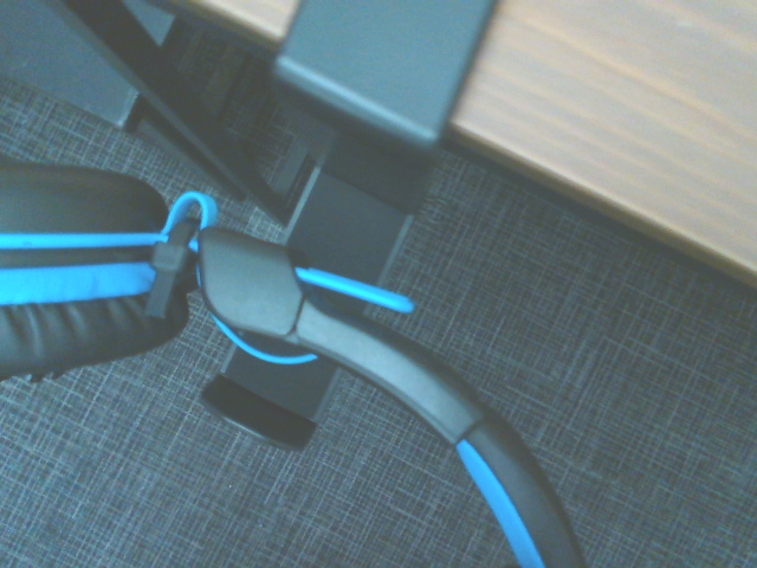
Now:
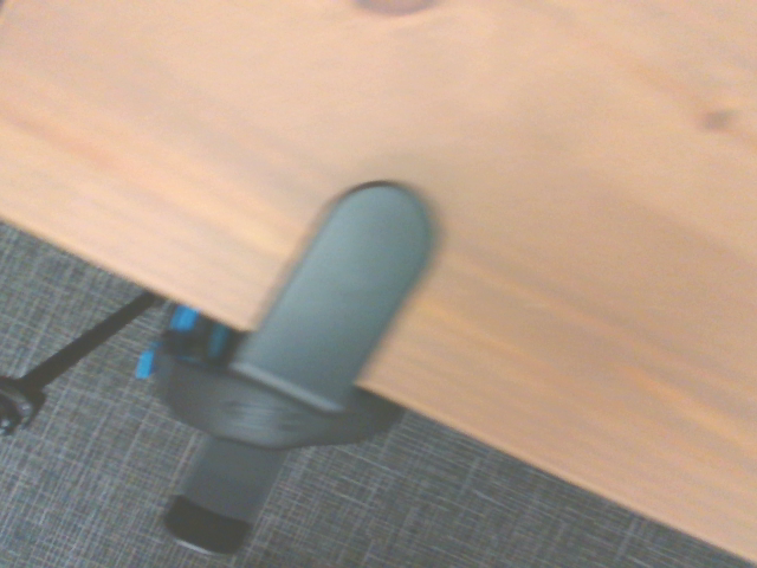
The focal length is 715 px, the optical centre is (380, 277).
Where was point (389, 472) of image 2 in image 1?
[448, 484]
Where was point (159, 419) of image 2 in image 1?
[203, 412]
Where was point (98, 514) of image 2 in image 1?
[135, 510]
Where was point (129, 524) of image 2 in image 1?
[166, 524]
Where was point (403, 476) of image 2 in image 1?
[464, 489]
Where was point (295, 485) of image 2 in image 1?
[344, 492]
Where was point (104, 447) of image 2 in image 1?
[145, 439]
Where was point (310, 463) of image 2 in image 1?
[362, 468]
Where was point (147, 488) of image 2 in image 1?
[187, 485]
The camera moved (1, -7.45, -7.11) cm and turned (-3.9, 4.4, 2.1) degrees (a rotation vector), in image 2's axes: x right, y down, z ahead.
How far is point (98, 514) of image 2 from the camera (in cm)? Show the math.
Same point in image 1: (135, 510)
Lens distortion: small
With the camera's turn undone = (135, 510) rotated by (3.9, -4.4, -2.1) degrees = (86, 473)
Shift in y = 473 - 514 = -41 px
Pixels from centre = 473 - 277 = 196 px
Depth = (focal length · move down - pixels from centre · move ahead) / shift = (715 · (-7.45) - 196 · (-7.11)) / (-41) = (-5326.75 - (-1393.56)) / (-41) = -3933.19 / (-41) = 95.9 cm
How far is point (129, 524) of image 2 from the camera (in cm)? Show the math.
Same point in image 1: (166, 524)
Lens distortion: small
With the camera's turn undone = (166, 524) rotated by (3.9, -4.4, -2.1) degrees = (118, 485)
Shift in y = 485 - 524 = -39 px
Pixels from centre = 485 - 277 = 208 px
Depth = (focal length · move down - pixels from centre · move ahead) / shift = (715 · (-7.45) - 208 · (-7.11)) / (-39) = (-5326.75 - (-1478.88)) / (-39) = -3847.87 / (-39) = 98.7 cm
